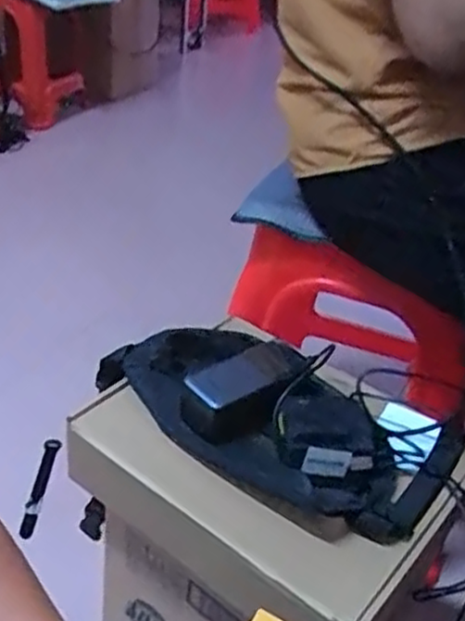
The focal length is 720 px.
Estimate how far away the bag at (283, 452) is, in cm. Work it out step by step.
Endpoints: (102, 358), (434, 499)
Actual size ≈ 35.4 cm
Size in the image = √((434 − 102)² + (499 − 358)²) = 361 px
Depth = focal length × actual size / size in the image = 720 × 35.4 / 361 = 70.6 cm
